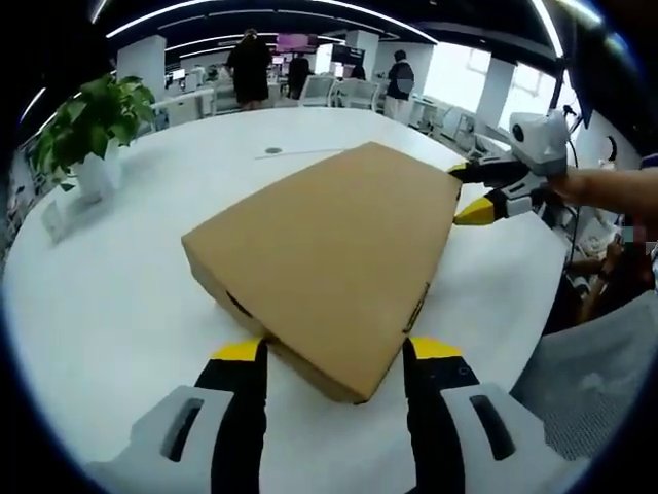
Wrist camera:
1. What is the distance between the camera and the closed brown cardboard shoe box at column 329, row 247? Round it.
approx. 14 cm
2. Which is closest to the camera between the spot at pixel column 325, row 265 and the spot at pixel column 426, row 86?
the spot at pixel column 325, row 265
3. How far off is the spot at pixel column 360, row 356 from whoever took this picture? Round it.
approx. 9 cm
4. Depth estimate for the spot at pixel column 247, row 286, please. Round it.
approx. 11 cm
